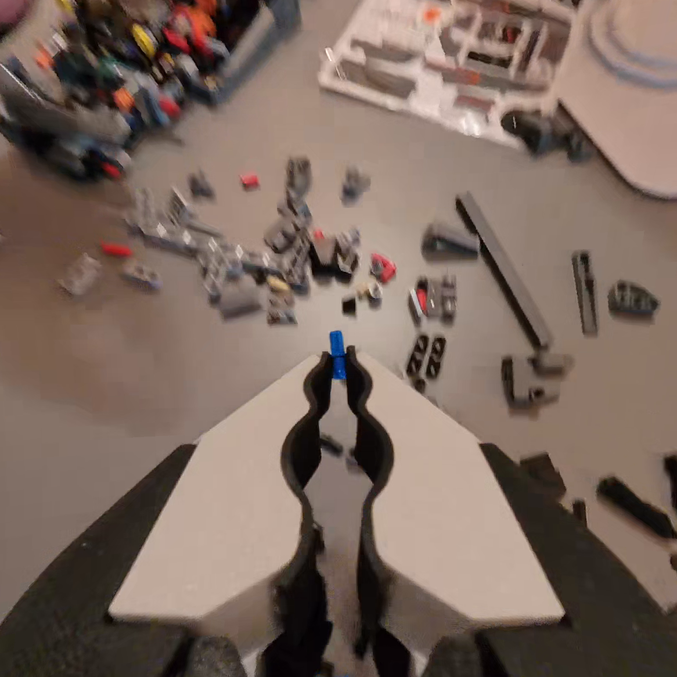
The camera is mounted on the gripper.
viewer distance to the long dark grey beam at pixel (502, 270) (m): 0.262
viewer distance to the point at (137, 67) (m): 0.310
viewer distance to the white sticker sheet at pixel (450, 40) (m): 0.353
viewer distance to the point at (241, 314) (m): 0.260
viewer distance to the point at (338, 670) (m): 0.180
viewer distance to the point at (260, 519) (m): 0.074
